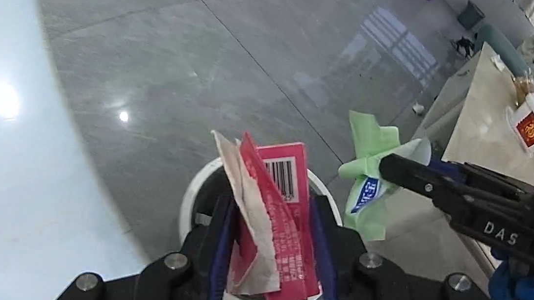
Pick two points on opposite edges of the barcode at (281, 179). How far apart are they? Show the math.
Physical size: about 1.6 cm
Opposite edges: (279, 159), (283, 197)
Size in pixels = sqrt((283 - 279)^2 + (197 - 159)^2) = 38 px
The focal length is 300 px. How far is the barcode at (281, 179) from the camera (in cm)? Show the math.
Depth = focal length * physical size / size in pixels = 300 * 1.6 / 38 = 12.6 cm
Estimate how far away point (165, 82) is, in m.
0.793
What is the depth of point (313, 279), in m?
0.109
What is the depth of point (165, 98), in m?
0.767
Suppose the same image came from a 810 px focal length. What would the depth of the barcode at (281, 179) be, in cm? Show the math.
Depth = focal length * physical size / size in pixels = 810 * 1.6 / 38 = 34.1 cm
